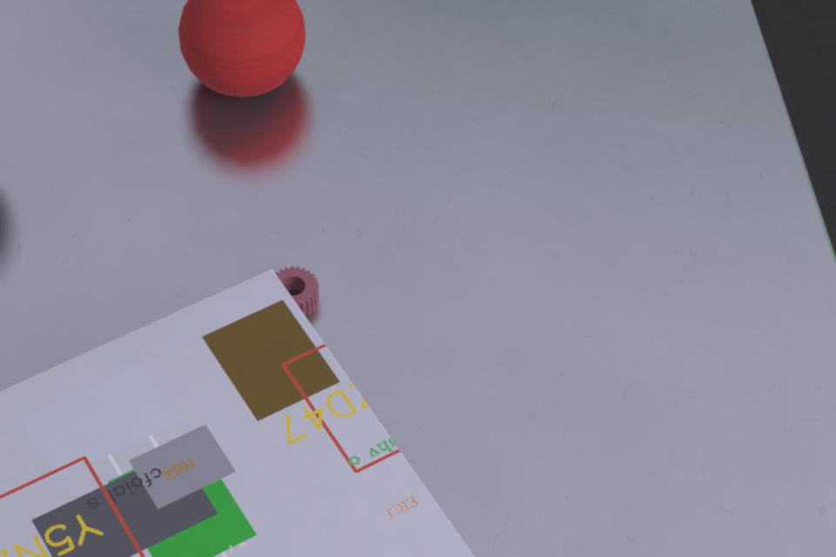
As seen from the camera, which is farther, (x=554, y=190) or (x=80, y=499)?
(x=554, y=190)

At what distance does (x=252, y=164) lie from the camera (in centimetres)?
104.5

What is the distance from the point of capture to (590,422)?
95.0 cm

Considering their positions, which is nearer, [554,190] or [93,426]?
[93,426]

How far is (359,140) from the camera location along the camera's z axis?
3.465 feet

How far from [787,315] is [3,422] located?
14.67 inches

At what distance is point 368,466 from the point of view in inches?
34.11

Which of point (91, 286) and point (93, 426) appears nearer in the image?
point (93, 426)

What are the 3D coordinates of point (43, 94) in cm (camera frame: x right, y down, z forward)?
(-19.4, -9.6, 107.4)

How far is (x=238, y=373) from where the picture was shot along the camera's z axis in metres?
0.895

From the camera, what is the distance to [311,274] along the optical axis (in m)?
0.989

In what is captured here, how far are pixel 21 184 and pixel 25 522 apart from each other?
0.242 metres

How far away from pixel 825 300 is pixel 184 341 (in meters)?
0.312

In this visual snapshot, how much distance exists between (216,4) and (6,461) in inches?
11.04

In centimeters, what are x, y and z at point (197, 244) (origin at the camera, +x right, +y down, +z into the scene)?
(-10.8, -1.6, 101.3)

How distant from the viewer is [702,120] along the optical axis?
106.7 centimetres

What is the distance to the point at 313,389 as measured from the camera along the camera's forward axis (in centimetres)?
89.0

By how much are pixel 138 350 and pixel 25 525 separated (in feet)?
0.318

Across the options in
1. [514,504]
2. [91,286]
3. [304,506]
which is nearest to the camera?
[304,506]

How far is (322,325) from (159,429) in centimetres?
13.1

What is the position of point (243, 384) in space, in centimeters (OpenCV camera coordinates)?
(-7.5, 4.6, 89.1)

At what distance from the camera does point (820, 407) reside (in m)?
0.957

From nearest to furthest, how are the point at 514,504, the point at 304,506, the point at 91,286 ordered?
1. the point at 304,506
2. the point at 514,504
3. the point at 91,286
